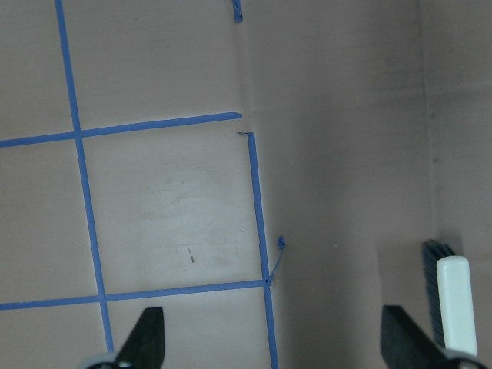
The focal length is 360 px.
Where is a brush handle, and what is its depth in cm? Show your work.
Position in the image: (453, 268)
Edge pixels: (451, 256), (460, 351)
Size in the image = sqrt((460 - 451)^2 + (351 - 256)^2) = 95 px
Real size: about 12.3 cm
Depth = focal length * real size / size in the image = 360 * 12.3 / 95 = 46.6 cm
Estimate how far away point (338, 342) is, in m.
0.513
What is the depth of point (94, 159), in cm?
50.5
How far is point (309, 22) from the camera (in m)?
0.475
